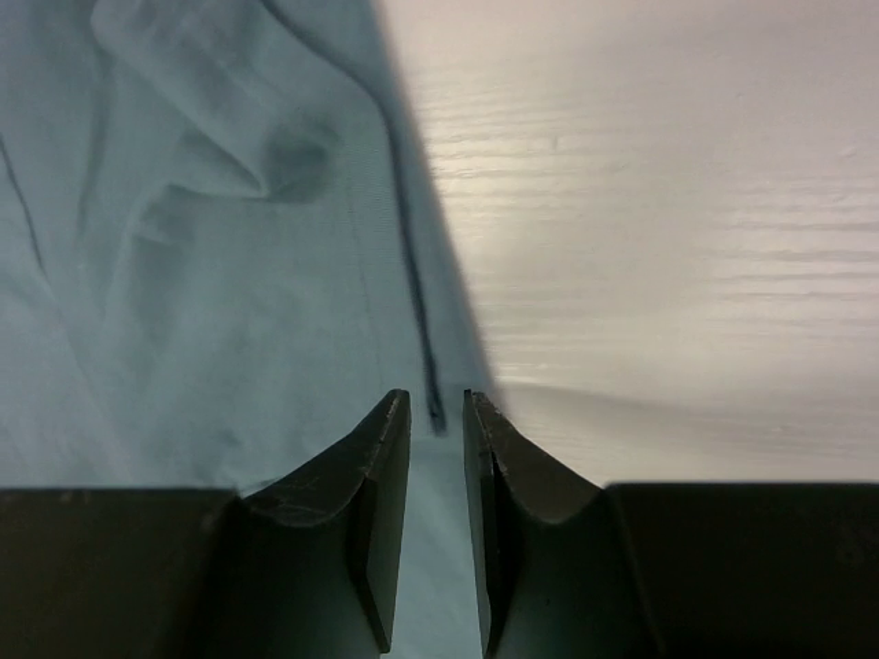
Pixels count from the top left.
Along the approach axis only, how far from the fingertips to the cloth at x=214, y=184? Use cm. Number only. 7.1
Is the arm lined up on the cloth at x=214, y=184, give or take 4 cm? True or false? false
